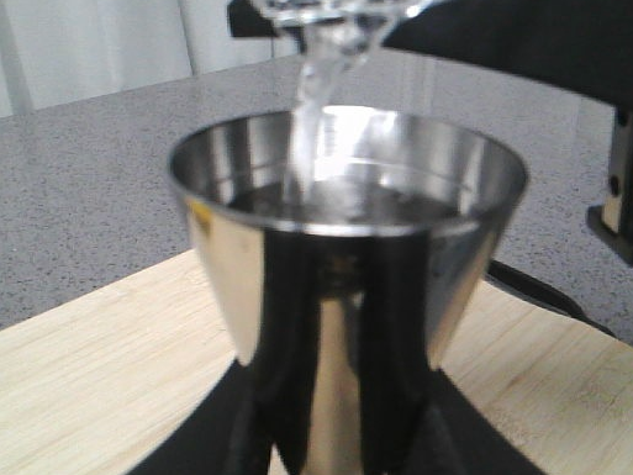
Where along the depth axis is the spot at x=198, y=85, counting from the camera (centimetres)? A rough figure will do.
Estimated at 65 cm.

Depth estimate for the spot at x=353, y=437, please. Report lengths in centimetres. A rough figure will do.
Close to 9 cm.

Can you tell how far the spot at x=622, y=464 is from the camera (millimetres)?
Depth: 226 mm.

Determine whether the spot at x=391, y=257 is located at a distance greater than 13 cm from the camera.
No

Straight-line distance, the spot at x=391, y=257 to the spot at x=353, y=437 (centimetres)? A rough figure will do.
Looks like 3 cm.

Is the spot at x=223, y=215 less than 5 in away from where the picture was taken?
Yes

